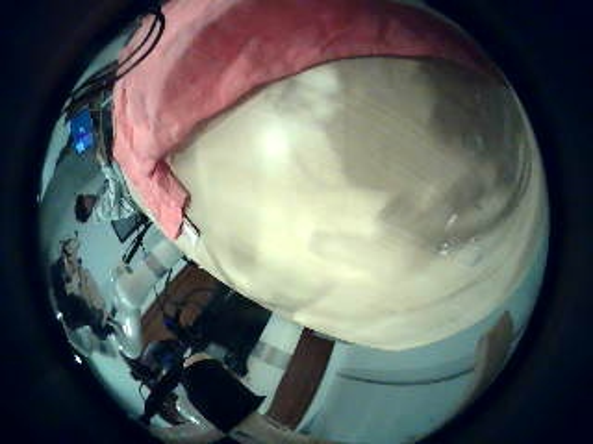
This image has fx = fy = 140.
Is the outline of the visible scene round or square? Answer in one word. Round
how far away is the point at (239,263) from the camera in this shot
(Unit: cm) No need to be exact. Close to 19cm.
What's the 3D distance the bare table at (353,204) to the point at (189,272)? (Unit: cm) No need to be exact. Looks like 189cm.
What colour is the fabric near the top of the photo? Pink or light red
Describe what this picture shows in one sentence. A wide-angle view shows a piece of cloth lying on a pale tabletop, with a cluttered room in the background.
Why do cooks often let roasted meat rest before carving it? Resting helps the meat hold on to its juices when it is cut.
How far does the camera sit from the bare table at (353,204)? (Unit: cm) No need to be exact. The camera is 8cm from the bare table at (353,204).
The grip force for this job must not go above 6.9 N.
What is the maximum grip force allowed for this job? The maximum grip force allowed is 6.9 N.
